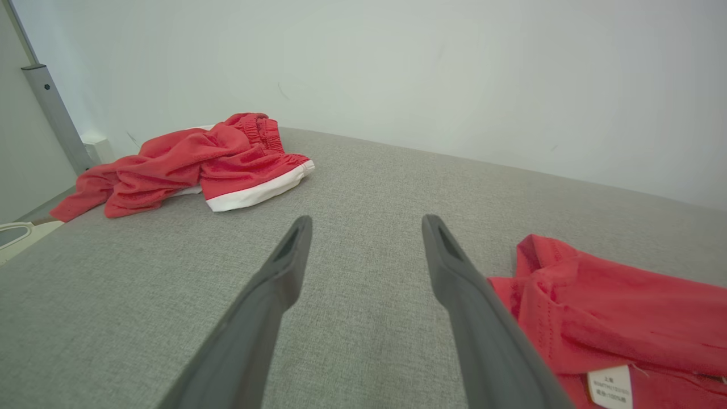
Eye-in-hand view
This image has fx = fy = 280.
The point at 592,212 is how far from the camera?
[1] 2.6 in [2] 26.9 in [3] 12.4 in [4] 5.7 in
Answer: 3
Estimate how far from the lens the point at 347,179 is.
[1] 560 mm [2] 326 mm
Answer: 2
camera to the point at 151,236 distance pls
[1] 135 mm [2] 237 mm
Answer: 2
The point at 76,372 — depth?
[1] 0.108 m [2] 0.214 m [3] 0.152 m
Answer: 3
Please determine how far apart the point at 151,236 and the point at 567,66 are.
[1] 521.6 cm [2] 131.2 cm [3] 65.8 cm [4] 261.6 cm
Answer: 3
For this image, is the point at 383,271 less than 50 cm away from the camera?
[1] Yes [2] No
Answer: 1
